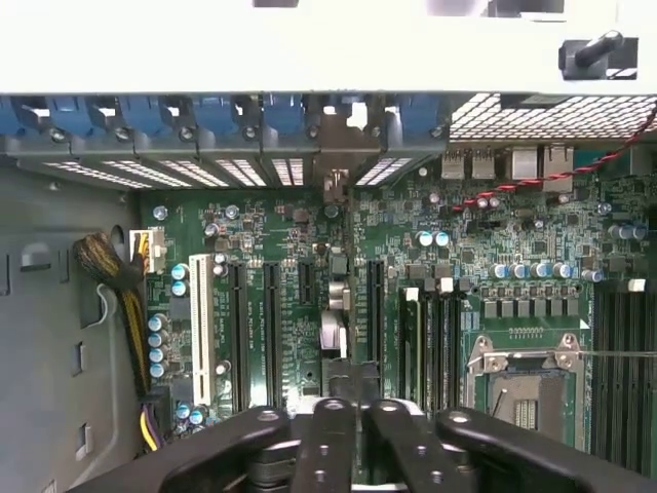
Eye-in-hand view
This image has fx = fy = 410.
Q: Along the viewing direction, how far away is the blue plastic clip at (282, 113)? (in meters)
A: 0.120m
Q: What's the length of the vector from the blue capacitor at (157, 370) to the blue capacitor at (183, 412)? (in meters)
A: 0.029m
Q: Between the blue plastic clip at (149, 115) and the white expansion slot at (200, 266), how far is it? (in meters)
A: 0.120m
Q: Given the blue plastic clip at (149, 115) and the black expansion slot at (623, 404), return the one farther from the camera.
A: the black expansion slot
